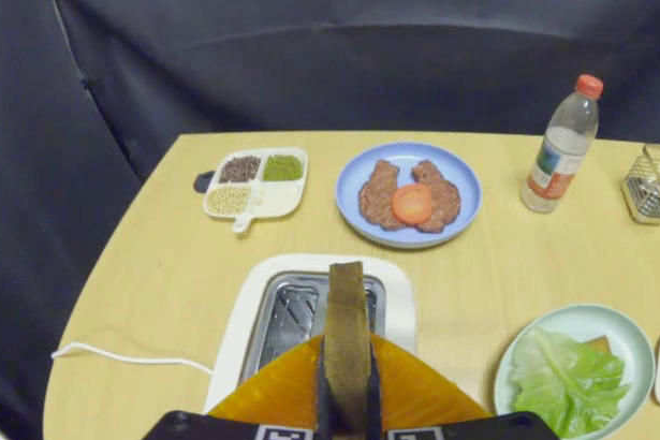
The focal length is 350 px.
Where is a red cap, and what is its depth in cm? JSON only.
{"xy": [590, 87], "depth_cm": 31.3}
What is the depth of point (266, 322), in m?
0.200
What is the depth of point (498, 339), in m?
0.316
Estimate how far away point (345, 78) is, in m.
0.668
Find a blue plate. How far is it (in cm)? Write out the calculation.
Position in the image: (405, 155)
Edges: (336, 195), (481, 195)
Size in pixels = 481 - 336 = 145 px
Actual size ~ 20.5 cm
Distance = focal length * actual size / size in pixels = 350 * 20.5 / 145 = 49.5 cm
